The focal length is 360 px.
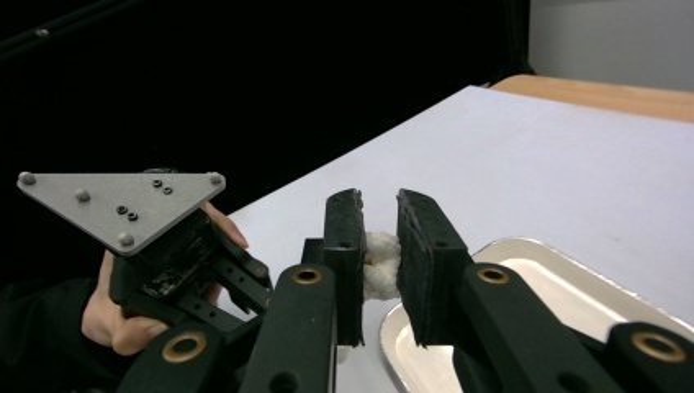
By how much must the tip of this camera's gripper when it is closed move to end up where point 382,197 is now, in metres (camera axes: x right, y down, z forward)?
(0.037, -0.008, 0.332)

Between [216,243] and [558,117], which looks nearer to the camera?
[216,243]

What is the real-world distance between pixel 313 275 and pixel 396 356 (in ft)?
0.707

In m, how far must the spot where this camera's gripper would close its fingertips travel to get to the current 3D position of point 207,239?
0.145

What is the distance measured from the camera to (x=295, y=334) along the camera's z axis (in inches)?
2.22

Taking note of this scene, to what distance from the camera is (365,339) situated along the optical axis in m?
0.285

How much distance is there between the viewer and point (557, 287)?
0.848 feet

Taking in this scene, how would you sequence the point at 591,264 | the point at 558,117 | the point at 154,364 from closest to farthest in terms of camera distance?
the point at 154,364 → the point at 591,264 → the point at 558,117

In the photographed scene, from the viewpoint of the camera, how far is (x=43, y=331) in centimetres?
30.3

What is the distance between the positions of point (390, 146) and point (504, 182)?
0.680ft

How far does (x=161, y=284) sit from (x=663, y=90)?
22.51 inches

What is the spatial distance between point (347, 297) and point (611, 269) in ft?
0.863

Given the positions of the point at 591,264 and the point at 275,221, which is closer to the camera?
the point at 591,264

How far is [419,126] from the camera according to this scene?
56.7 centimetres

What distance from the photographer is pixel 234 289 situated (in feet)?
0.733

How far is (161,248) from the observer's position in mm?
189

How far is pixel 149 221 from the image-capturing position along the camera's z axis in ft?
0.572

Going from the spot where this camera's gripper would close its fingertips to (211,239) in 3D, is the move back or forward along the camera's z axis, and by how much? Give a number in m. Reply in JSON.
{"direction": "forward", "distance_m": 0.113}

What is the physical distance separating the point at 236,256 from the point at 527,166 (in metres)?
0.321

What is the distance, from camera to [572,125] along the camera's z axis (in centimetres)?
41.7

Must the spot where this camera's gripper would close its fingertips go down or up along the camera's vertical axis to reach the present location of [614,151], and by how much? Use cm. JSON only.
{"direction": "up", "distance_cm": 5.4}

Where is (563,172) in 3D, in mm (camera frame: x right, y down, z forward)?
(220, -25, 357)

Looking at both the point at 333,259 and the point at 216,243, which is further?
the point at 216,243

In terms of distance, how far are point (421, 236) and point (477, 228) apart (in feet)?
0.915

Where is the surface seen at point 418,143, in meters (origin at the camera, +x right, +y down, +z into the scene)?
(0.107, -0.080, 0.524)

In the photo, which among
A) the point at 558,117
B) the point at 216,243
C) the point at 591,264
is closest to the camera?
the point at 216,243

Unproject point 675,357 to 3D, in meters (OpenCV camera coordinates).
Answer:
(0.047, 0.023, 0.051)
